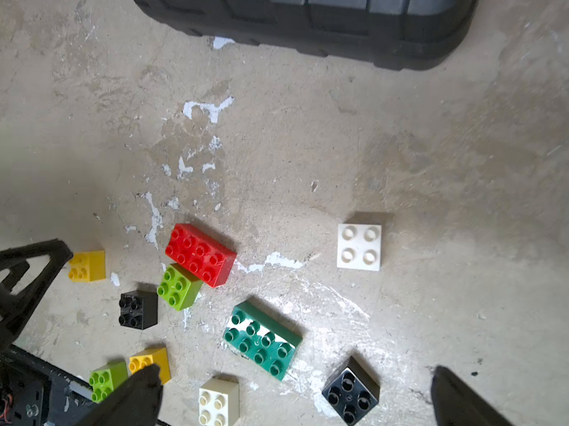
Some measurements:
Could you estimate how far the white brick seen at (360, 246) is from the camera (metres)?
0.211 m

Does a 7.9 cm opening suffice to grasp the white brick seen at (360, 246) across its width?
Yes

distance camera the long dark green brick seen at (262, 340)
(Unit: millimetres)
235 mm

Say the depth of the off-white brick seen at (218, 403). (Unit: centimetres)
25.3 cm

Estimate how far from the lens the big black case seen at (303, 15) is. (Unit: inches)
7.2 in

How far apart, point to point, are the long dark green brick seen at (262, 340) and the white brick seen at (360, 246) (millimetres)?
109 mm

